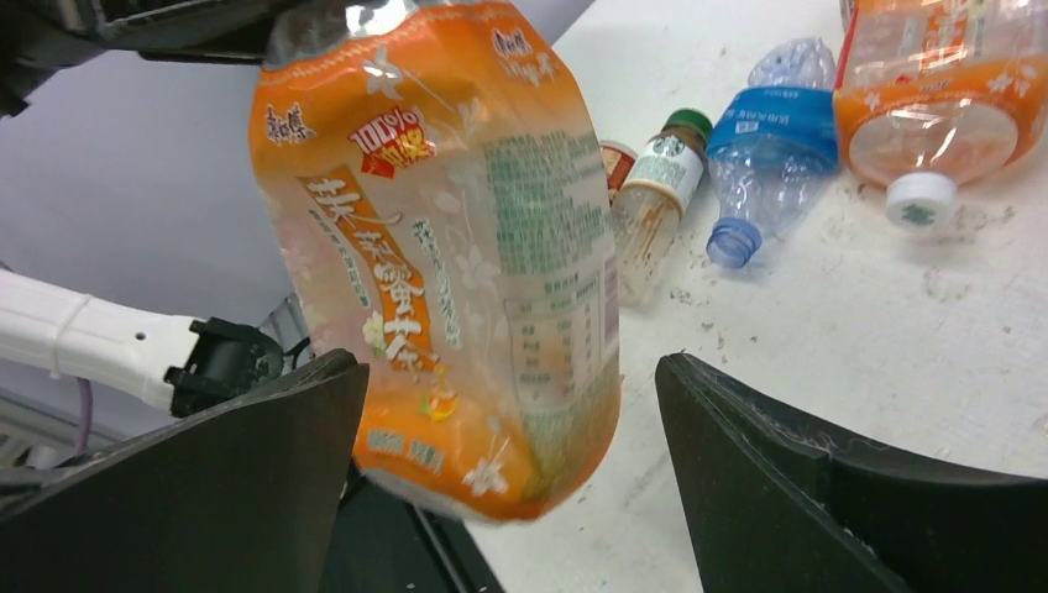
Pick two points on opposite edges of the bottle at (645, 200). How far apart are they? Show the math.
Real size ≈ 5.0 cm
Opposite edges: (621, 189), (681, 217)
Apparent size = √((681 − 621)² + (217 − 189)²) = 66 px
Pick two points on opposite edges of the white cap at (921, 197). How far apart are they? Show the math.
Real size ≈ 3.1 cm
Opposite edges: (921, 172), (921, 229)
Apparent size = 229 − 172 = 57 px
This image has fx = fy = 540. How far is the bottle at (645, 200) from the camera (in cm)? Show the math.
Depth = focal length × real size / apparent size = 540 × 5.0 / 66 = 40.9 cm
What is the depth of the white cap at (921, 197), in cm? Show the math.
Depth = focal length × real size / apparent size = 540 × 3.1 / 57 = 29.4 cm
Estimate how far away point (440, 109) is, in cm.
11.9
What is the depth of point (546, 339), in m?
0.13
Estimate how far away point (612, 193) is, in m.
0.44
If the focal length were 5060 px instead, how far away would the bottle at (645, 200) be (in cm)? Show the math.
Depth = focal length × real size / apparent size = 5060 × 5.0 / 66 = 383.3 cm
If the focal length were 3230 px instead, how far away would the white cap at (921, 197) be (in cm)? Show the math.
Depth = focal length × real size / apparent size = 3230 × 3.1 / 57 = 175.7 cm
